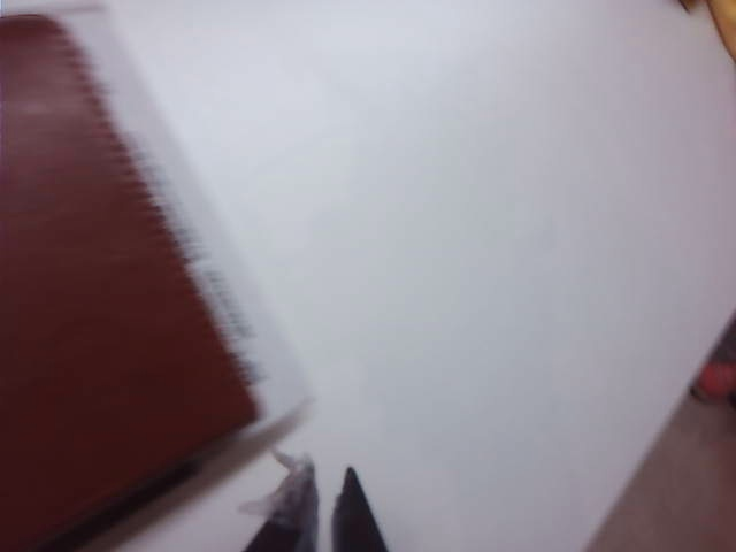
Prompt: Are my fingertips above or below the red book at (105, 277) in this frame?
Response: below

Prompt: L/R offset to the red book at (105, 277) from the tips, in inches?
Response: left 2.8 in

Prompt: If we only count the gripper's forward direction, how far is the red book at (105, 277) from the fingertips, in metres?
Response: 0.071 m

